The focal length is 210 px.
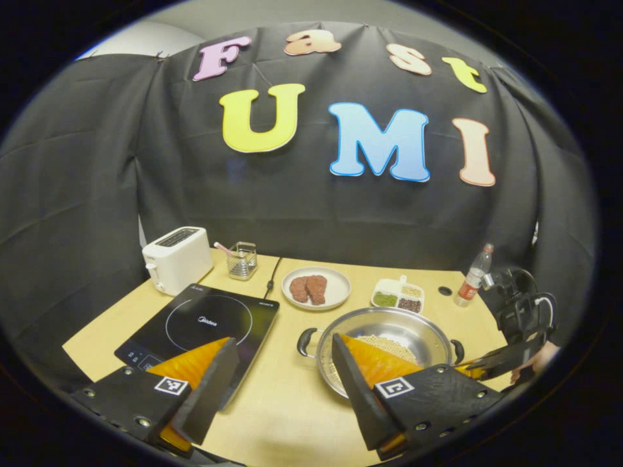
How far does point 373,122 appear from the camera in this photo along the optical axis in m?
0.64

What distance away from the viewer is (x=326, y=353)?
34.2cm

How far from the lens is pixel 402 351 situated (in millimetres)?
385

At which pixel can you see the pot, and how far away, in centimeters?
(392,321), 45.1 centimeters

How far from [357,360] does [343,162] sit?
727mm

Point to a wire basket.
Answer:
[242,259]

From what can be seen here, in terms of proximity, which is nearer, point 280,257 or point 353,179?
point 353,179

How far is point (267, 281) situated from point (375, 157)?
2.082ft

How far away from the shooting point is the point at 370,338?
42.9 centimetres

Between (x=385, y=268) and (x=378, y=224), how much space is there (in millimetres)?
210

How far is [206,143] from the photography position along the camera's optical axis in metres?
0.73

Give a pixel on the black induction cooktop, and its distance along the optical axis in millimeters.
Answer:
[197,321], 393 millimeters

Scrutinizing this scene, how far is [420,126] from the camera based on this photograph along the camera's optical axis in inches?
23.80

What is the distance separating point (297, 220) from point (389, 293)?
1.545 ft

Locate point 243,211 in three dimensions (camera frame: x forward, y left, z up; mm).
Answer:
(840, 288, 106)

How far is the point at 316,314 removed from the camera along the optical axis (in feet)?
1.76

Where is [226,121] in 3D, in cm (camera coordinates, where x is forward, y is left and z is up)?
(68.8, 33.3, 53.2)

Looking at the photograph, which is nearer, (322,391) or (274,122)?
(322,391)

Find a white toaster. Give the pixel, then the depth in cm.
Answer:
(176, 257), 52.5 cm

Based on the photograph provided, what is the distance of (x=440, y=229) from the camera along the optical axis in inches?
29.47

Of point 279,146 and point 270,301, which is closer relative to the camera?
point 270,301
